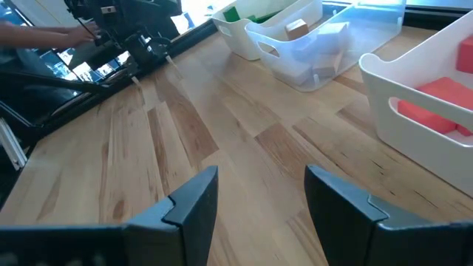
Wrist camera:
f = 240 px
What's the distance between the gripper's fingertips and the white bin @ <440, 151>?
That's about 5.7 inches.
